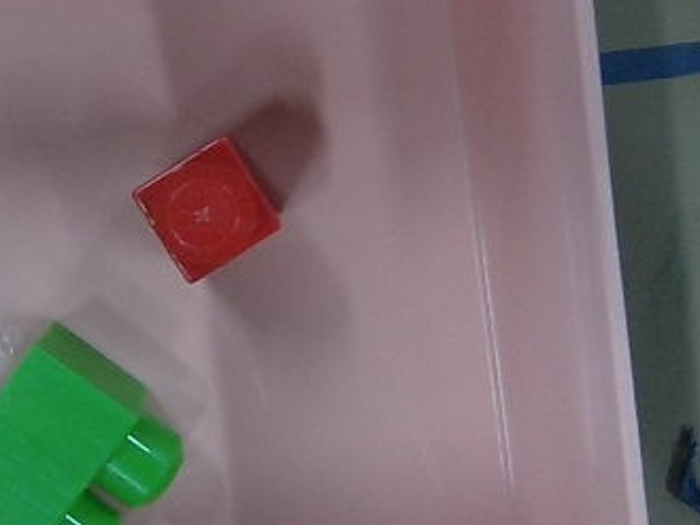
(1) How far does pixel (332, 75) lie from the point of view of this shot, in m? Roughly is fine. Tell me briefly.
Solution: From the viewpoint of this photo, pixel (332, 75) is 0.31 metres away.
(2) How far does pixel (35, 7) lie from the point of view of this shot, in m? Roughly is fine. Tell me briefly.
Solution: From the viewpoint of this photo, pixel (35, 7) is 0.30 metres away.
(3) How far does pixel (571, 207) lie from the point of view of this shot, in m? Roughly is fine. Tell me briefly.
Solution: From the viewpoint of this photo, pixel (571, 207) is 0.24 metres away.
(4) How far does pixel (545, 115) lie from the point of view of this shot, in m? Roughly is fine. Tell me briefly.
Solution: From the viewpoint of this photo, pixel (545, 115) is 0.24 metres away.
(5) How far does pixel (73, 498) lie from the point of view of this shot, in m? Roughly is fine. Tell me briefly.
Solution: From the viewpoint of this photo, pixel (73, 498) is 0.28 metres away.
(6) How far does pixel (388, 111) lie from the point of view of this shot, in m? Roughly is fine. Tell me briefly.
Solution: From the viewpoint of this photo, pixel (388, 111) is 0.31 metres away.
